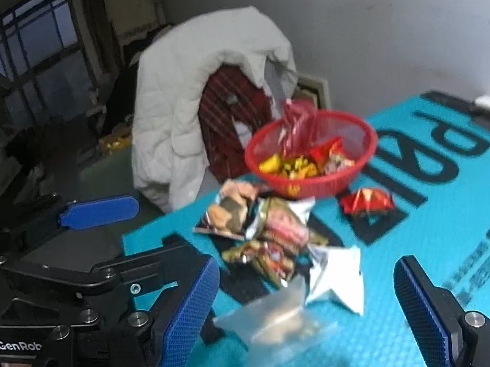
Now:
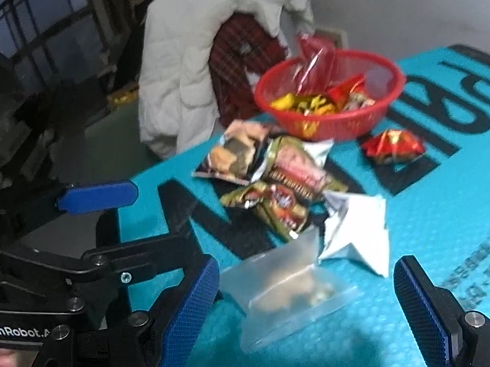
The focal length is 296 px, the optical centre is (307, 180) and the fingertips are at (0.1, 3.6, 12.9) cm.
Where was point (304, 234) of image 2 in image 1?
[292, 282]
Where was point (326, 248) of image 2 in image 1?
[311, 293]
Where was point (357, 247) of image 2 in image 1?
[336, 292]
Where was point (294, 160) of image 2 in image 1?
[282, 220]
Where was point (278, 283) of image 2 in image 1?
[274, 323]
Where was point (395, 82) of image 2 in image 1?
[369, 142]
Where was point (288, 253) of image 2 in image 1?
[280, 297]
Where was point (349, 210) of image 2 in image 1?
[329, 261]
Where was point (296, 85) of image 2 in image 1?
[282, 148]
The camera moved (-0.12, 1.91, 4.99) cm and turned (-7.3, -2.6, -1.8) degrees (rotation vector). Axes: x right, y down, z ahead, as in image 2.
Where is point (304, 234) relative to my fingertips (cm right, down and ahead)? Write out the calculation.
Same point in image 1: (292, 282)
Lens distortion: small
With the camera's turn undone = (292, 282) rotated by (7.3, 2.6, 1.8) degrees = (303, 241)
Disparity in y = 241 - 234 = 7 px, too small to triangulate
Depth by eye: about 22.3 cm
Right of the camera = (x - centre x) * depth / focal length = (304 - 307) * 22.3 / 296 = -0.2 cm
Down from the camera = (y - centre y) * depth / focal length = (234 - 180) * 22.3 / 296 = 4.1 cm
Offset = (right, down, depth) - fingertips = (-0.2, 4.1, 22.3) - (0.1, 3.6, 12.9) = (-0.3, 0.5, 9.4) cm
Would the fingertips close on that exact spot? no
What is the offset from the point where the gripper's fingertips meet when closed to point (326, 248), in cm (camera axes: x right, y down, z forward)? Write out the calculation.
Same point in image 1: (311, 293)
Lens distortion: small
With the camera's turn undone = (311, 293) rotated by (7.3, 2.6, 1.8) degrees = (321, 252)
Disparity in x = 321 - 326 = -5 px, too small to triangulate
Depth by eye: about 21.3 cm
Right of the camera = (x - centre x) * depth / focal length = (326 - 307) * 21.3 / 296 = 1.4 cm
Down from the camera = (y - centre y) * depth / focal length = (248 - 180) * 21.3 / 296 = 4.9 cm
Offset = (right, down, depth) - fingertips = (1.4, 4.9, 21.3) - (0.1, 3.6, 12.9) = (1.3, 1.3, 8.4) cm
Would the fingertips close on that exact spot? no
